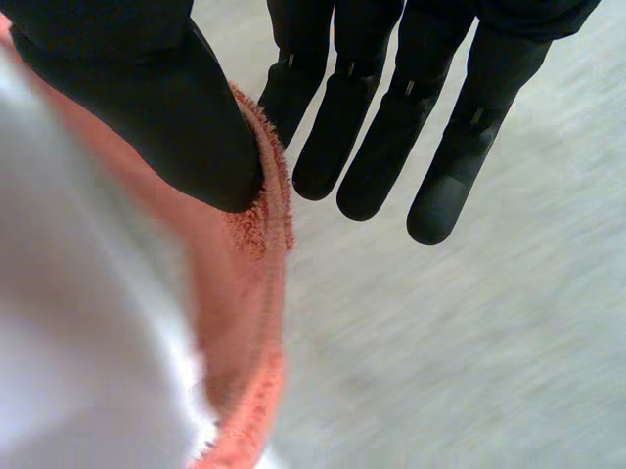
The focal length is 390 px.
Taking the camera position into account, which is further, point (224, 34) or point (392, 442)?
point (224, 34)

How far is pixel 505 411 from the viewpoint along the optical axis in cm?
48.0

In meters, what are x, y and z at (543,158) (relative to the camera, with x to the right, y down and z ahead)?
(0.308, -0.096, 0.503)

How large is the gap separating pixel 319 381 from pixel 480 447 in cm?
21.7

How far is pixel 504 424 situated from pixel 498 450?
3.3 centimetres

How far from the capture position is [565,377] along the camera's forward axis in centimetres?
47.3

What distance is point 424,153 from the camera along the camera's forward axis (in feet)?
1.754

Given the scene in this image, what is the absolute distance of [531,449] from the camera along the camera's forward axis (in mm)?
471

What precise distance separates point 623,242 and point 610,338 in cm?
12.0

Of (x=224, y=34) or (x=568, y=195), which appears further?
(x=224, y=34)

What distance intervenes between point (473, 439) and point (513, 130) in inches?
15.94

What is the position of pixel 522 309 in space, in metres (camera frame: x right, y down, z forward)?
(0.272, 0.100, 0.489)

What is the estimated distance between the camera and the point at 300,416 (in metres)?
0.517

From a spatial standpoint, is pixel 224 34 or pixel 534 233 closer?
pixel 534 233

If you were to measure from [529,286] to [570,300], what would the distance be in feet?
0.166

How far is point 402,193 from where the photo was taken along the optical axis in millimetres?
531

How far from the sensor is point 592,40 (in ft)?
1.659

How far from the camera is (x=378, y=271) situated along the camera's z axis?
0.525 meters

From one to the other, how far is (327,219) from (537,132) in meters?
0.303

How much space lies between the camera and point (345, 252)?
535mm

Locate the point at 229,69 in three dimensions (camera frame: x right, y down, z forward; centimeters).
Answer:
(-12.7, -25.5, 60.6)
